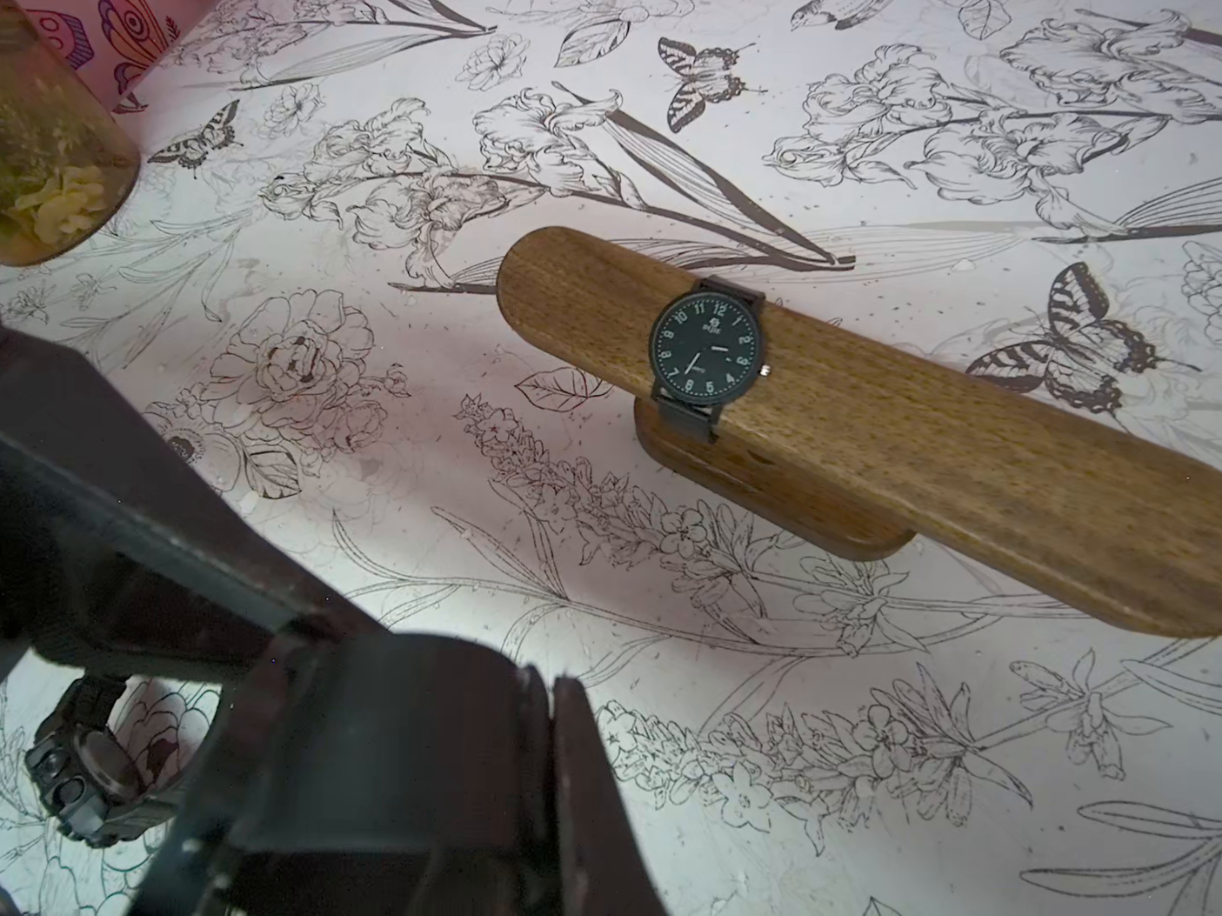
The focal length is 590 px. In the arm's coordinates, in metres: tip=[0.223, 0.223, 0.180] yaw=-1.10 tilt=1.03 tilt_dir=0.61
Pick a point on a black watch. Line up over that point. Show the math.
Black watch: pixel (707, 330)
Going straight down, the gripper lands at: (536, 719)
Offset right in the picture ≈ 0.047 m
Offset up in the picture ≈ 0.121 m
Picture right, in the arm's axes = (cos(yaw), sin(yaw)) = (cos(-1.10), sin(-1.10)) = (0.454, -0.891)
Picture up, in the arm's axes = (-sin(yaw), cos(yaw)) = (0.891, 0.454)
Move = offset right * picture right + offset up * picture up = 0.047 * (0.454, -0.891) + 0.121 * (0.891, 0.454) = (0.129, 0.013) m
New position = tip + move = (0.223, 0.223) + (0.129, 0.013) = (0.352, 0.236) m
Distance to move = sqrt(0.129^2 + 0.013^2) = 0.130 m
Lined up before the move (within 0.02 m)? 0.130 >= 0.02, so no
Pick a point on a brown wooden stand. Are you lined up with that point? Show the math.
Brown wooden stand: pixel (870, 446)
Going straight down, the gripper lands at: (536, 719)
Offset right in the picture ≈ 0.092 m
Offset up in the picture ≈ 0.079 m
Picture right, in the arm's axes = (cos(yaw), sin(yaw)) = (cos(-1.10), sin(-1.10)) = (0.454, -0.891)
Picture up, in the arm's axes = (-sin(yaw), cos(yaw)) = (0.891, 0.454)
Move = offset right * picture right + offset up * picture up = 0.092 * (0.454, -0.891) + 0.079 * (0.891, 0.454) = (0.112, -0.046) m
New position = tip + move = (0.223, 0.223) + (0.112, -0.046) = (0.335, 0.177) m
Distance to move = sqrt(0.112^2 + (-0.046)^2) = 0.121 m
Lined up (within 0.02 m)? 0.121 >= 0.02, so no
